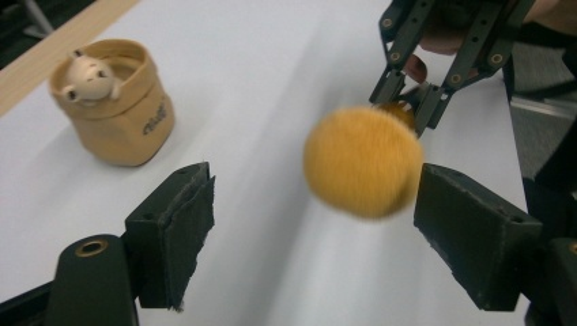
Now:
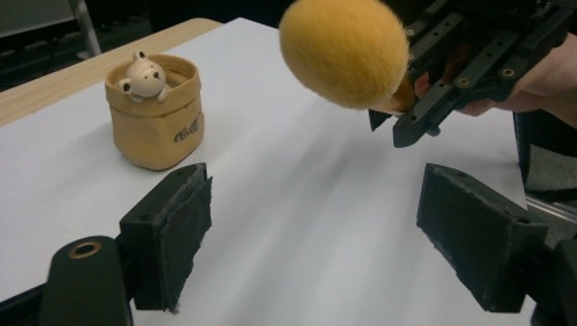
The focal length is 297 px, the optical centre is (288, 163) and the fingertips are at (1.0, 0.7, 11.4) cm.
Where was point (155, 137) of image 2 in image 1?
[122, 136]
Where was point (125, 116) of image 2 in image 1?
[84, 121]
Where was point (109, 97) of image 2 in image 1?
[60, 104]
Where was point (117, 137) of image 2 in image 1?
[85, 141]
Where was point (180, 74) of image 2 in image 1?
[131, 57]
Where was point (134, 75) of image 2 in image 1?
[76, 79]
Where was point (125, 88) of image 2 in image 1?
[72, 97]
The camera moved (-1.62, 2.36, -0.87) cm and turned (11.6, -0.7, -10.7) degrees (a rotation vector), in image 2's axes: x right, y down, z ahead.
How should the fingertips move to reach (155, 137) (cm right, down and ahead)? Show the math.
Same point in image 1: (122, 136)
Lens distortion: small
With the camera's turn undone = (122, 136) rotated by (-11.6, 0.7, 10.7) degrees = (130, 166)
Disparity in y = 166 - 137 = 29 px
Pixels from centre = 166 - 163 = 3 px
Depth = (focal length * move down - pixels from centre * move ahead) / disparity = (297 * 2.36 - 3 * (-0.87)) / 29 = (700.92 - (-2.61)) / 29 = 703.53 / 29 = 24.3 cm
Right of the camera = (x - centre x) * depth / focal length = (155 - 288) * 24.3 / 297 = -10.9 cm
Down from the camera = (y - centre y) * depth / focal length = (137 - 163) * 24.3 / 297 = -2.1 cm
Offset = (right, down, depth) - fingertips = (-10.9, -2.1, 24.3) - (1.0, 0.7, 11.4) = (-11.9, -2.8, 12.9) cm
Between the fingers? no
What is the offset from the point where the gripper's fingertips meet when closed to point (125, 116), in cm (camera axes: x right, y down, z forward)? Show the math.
Same point in image 1: (84, 121)
Lens distortion: small
With the camera's turn undone = (84, 121) rotated by (-11.6, 0.7, 10.7) degrees = (99, 145)
Disparity in y = 145 - 116 = 29 px
Pixels from centre = 145 - 163 = -18 px
Depth = (focal length * move down - pixels from centre * move ahead) / disparity = (297 * 2.36 - (-18) * (-0.87)) / 29 = (700.92 - 15.66) / 29 = 685.26 / 29 = 23.6 cm
Right of the camera ≈ -13.1 cm
Down from the camera ≈ -3.8 cm
Offset = (right, down, depth) - fingertips = (-13.1, -3.8, 23.6) - (1.0, 0.7, 11.4) = (-14.1, -4.5, 12.2) cm
Between the fingers? no
